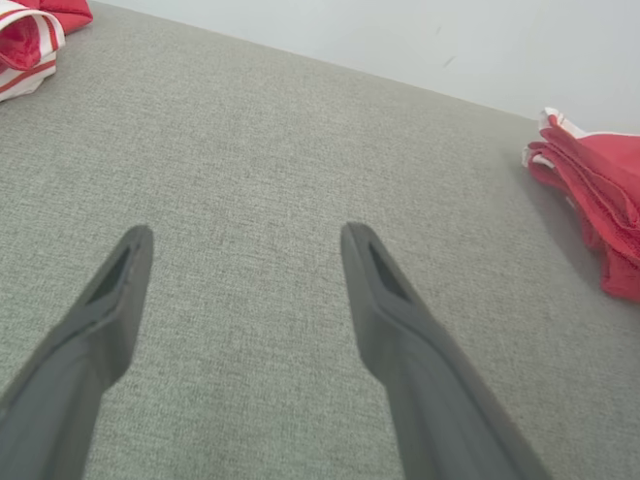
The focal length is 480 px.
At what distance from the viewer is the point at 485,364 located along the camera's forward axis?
0.774 ft

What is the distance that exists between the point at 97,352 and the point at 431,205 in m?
0.257

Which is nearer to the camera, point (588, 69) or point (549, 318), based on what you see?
point (549, 318)

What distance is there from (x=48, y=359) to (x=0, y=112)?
245mm

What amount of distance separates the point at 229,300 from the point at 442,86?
59.2cm

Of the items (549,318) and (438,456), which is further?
(549,318)

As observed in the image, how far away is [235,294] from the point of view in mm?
213

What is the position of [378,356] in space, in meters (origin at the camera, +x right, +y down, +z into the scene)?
(0.010, 0.021, 0.087)

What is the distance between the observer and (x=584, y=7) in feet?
2.128

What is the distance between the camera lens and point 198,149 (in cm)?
27.2

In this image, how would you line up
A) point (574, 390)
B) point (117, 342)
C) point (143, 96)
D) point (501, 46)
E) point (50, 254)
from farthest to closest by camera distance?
point (501, 46), point (143, 96), point (574, 390), point (50, 254), point (117, 342)

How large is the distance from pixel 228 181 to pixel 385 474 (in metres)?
0.162

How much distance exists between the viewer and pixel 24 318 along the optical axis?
0.567 feet

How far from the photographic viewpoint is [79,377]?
2.64 inches

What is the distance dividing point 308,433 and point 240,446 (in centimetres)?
2.8

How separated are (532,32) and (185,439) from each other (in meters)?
0.693

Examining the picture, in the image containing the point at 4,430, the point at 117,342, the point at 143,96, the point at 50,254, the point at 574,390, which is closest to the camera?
the point at 4,430

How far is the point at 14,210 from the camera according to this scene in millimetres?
201

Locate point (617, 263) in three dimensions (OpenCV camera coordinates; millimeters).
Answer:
(168, 13, 295)

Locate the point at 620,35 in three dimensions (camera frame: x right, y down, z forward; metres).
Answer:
(0.399, -0.275, 0.674)

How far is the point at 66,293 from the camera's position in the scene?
7.29 inches

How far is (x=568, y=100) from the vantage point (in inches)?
28.56
